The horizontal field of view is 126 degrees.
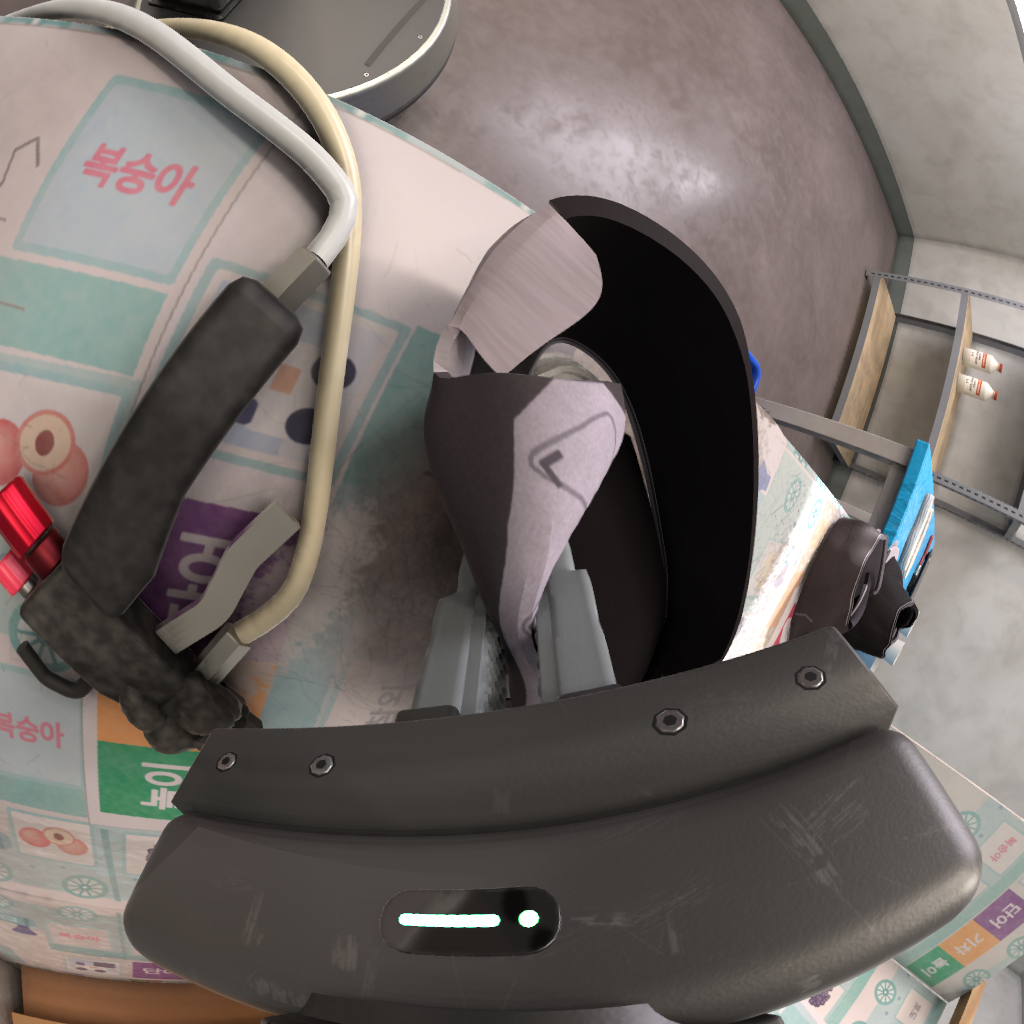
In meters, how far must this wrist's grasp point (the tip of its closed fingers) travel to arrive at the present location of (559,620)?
0.053

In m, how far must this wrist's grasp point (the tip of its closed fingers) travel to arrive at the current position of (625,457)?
0.073

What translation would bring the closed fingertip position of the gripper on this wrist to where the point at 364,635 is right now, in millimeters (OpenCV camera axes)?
(-68, 38, 41)

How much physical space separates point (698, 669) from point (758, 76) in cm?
199.8

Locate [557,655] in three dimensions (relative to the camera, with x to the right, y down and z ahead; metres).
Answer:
(0.009, 0.029, 0.090)

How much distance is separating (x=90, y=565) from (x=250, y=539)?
56mm

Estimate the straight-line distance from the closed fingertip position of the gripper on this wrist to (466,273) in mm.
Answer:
106

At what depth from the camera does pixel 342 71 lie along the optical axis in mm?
397

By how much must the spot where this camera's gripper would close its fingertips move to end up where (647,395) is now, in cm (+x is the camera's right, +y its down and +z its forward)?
(4.8, -6.0, 1.3)

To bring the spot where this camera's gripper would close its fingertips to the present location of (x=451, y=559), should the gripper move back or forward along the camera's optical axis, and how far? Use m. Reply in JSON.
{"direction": "forward", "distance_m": 0.049}

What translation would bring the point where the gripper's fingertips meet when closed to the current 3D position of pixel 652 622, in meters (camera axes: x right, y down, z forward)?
(0.077, 0.046, 0.097)

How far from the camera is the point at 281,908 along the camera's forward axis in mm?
36

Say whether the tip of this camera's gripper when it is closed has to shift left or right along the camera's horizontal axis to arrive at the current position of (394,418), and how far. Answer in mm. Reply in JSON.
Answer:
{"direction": "left", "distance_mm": 46}

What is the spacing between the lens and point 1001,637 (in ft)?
3.958

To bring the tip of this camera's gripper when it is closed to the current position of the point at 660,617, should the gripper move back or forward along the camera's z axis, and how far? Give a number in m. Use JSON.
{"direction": "forward", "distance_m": 0.101}

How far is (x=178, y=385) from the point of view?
9.8 centimetres

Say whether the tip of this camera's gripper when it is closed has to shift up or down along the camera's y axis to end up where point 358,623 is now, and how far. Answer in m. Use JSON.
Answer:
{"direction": "down", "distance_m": 0.032}

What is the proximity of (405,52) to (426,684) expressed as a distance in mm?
776

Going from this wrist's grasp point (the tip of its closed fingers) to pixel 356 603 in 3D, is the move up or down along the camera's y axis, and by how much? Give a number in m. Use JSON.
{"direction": "down", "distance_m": 0.022}

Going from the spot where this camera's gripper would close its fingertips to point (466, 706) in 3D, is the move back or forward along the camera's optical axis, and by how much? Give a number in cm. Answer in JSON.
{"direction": "back", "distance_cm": 6.9}
